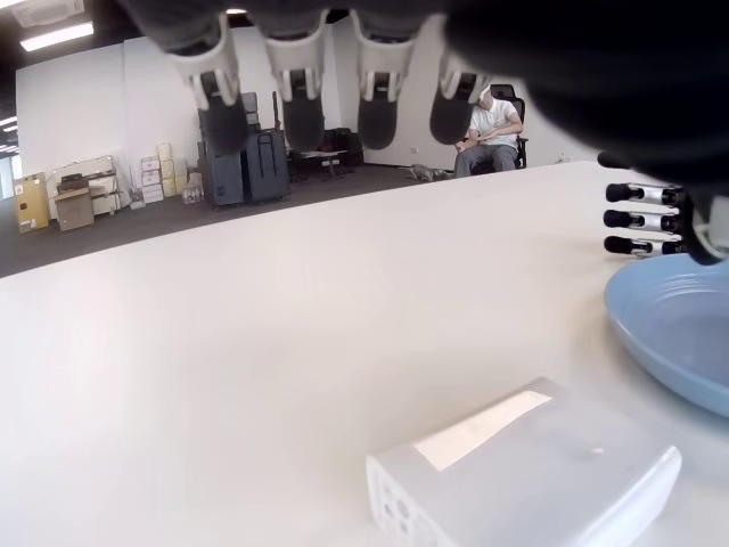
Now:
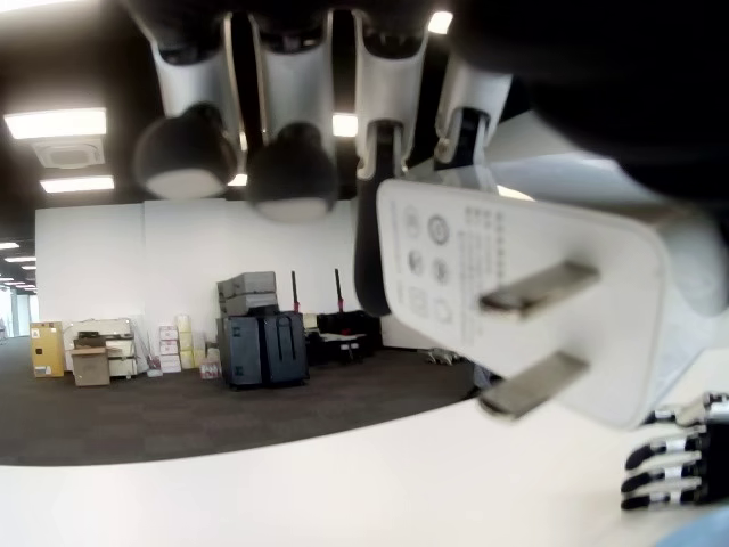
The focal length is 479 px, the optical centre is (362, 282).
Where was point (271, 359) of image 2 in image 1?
[253, 177]
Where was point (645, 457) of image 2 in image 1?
[624, 196]
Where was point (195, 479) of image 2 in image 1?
[190, 244]
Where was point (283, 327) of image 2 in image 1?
[264, 145]
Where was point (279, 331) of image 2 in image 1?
[260, 148]
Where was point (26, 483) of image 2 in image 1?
[24, 284]
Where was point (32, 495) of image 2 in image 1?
[30, 290]
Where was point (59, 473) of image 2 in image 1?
[56, 268]
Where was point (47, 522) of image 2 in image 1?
[45, 305]
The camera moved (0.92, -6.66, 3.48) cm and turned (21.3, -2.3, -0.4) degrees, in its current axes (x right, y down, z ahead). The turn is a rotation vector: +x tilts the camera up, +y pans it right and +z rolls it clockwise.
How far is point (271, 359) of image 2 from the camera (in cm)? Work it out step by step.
Match in image 1: (253, 177)
Lens distortion: small
Corrected for the turn = (253, 177) rotated by (-21.3, 2.3, 0.4) degrees = (274, 357)
Shift in x = 274 - 271 = 3 px, too small to triangulate
Depth by eye ≈ 445.0 cm
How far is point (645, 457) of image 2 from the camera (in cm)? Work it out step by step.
Match in image 1: (624, 196)
Lens distortion: too large to triangulate
Depth by eye ≈ 24.3 cm
